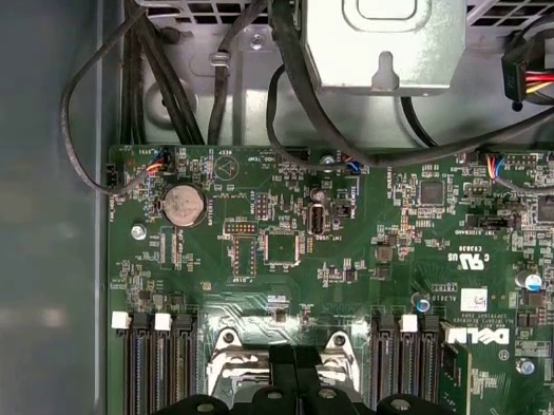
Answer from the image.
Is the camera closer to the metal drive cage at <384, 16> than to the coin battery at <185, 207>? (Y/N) Y
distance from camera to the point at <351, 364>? Approx. 21 cm
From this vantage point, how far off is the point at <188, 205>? Approx. 20 cm
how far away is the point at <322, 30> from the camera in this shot Approx. 12 cm
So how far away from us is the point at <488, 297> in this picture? Approx. 21 cm
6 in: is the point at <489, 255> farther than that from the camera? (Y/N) Y
